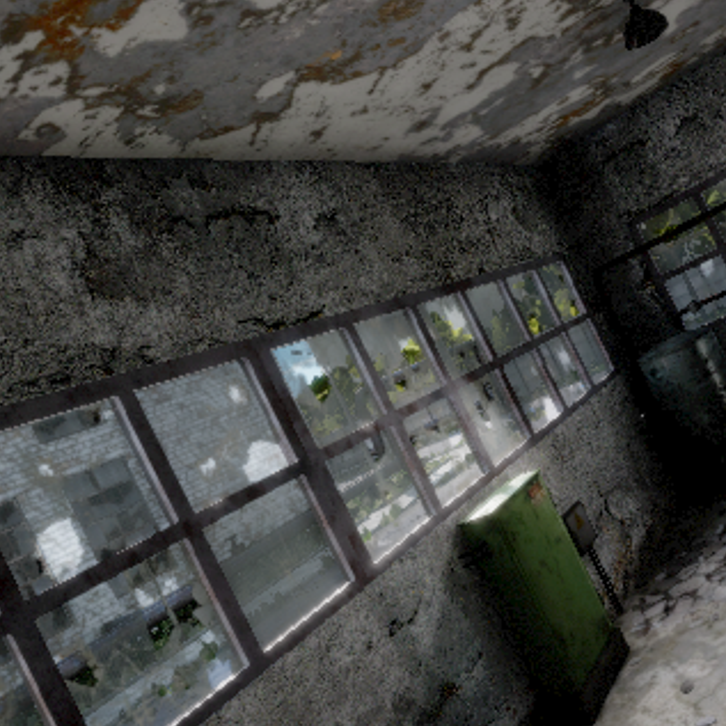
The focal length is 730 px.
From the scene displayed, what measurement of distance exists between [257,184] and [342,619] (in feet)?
14.4

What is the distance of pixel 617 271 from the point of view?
13624 millimetres

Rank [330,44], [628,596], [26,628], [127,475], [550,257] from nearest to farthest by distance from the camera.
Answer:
[26,628], [330,44], [628,596], [550,257], [127,475]

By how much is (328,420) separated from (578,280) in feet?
173

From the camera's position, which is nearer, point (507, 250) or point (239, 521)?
point (507, 250)

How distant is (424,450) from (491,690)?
42.9 m

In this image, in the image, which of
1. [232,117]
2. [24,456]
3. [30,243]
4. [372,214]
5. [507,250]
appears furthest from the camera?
[24,456]

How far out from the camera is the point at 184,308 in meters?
6.54

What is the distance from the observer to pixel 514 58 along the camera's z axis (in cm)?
814

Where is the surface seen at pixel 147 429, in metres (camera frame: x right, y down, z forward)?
(-1.57, 0.50, 5.90)

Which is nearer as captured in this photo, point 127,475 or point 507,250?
point 507,250

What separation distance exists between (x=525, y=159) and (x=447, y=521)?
308 inches

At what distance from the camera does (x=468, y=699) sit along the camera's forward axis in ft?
23.1

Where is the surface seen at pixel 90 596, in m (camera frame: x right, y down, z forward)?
(-9.86, 8.74, 29.56)

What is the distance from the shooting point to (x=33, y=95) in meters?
5.33

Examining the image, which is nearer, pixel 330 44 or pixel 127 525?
pixel 330 44

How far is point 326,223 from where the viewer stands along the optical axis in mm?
8395

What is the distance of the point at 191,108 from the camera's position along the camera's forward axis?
6355 millimetres

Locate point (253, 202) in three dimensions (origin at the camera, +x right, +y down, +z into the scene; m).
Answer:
(-1.04, -1.62, 7.67)

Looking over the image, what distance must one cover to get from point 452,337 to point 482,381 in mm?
10045

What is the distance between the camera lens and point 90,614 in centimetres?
2929

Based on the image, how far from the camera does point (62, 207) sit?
20.1ft

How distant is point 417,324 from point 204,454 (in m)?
27.9
